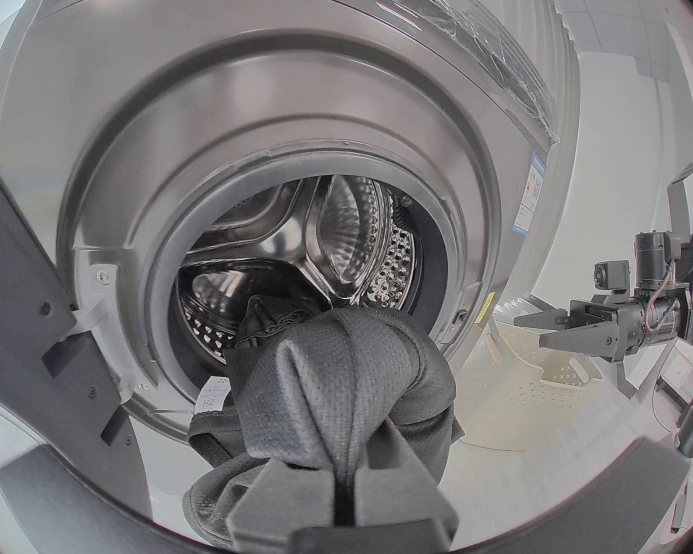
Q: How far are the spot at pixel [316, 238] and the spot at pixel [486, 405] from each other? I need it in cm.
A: 61.5 centimetres
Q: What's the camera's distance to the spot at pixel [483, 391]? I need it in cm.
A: 50.5 centimetres
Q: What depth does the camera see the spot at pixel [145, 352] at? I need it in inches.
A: 5.0 inches
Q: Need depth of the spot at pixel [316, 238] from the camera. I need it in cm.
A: 44.7 centimetres
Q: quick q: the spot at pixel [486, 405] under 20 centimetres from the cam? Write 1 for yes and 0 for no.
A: 0
